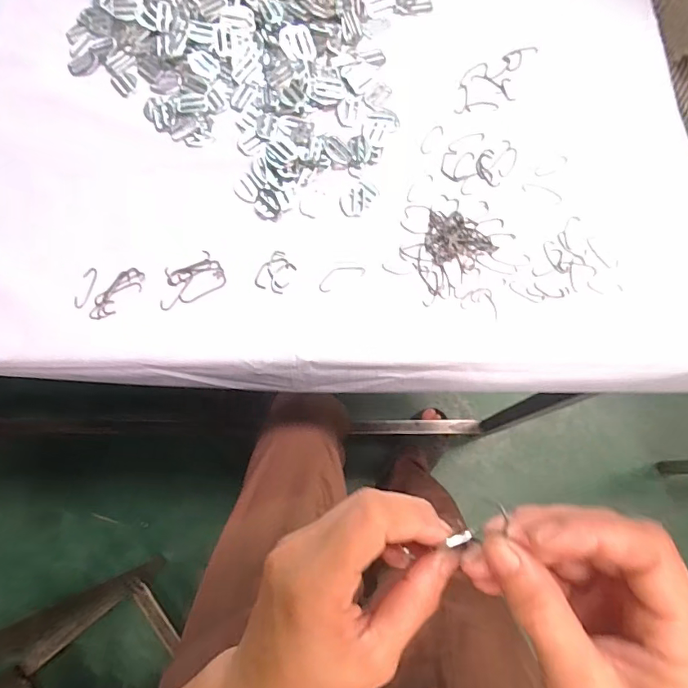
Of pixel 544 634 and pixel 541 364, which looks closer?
pixel 544 634

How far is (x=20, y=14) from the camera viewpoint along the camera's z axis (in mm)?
528

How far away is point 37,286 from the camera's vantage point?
43.5 centimetres

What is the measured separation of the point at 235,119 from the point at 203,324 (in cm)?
22.5

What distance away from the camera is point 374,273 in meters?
0.44

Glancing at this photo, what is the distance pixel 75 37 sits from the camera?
20.43 inches

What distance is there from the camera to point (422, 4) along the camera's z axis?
535mm

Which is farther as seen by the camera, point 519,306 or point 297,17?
point 297,17

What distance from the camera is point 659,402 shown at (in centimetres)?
114.1

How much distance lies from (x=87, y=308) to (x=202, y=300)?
0.10 m

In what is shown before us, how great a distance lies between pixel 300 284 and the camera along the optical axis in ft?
1.42

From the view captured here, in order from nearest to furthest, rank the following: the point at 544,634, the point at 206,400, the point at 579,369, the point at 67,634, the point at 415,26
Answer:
1. the point at 544,634
2. the point at 579,369
3. the point at 415,26
4. the point at 67,634
5. the point at 206,400

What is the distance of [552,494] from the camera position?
1103 millimetres

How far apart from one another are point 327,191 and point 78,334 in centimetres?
26.8

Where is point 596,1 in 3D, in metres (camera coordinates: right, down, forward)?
(0.288, -0.391, 0.533)

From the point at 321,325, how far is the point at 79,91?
37.1 cm

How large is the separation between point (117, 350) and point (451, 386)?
303 millimetres

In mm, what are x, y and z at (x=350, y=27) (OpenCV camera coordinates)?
(7, -346, 511)

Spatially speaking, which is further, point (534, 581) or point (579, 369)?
point (579, 369)

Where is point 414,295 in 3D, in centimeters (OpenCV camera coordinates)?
(6.5, -4.5, 43.0)

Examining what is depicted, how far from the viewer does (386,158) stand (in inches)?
18.46

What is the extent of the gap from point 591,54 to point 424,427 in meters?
0.73

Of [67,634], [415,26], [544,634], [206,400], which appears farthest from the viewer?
[206,400]
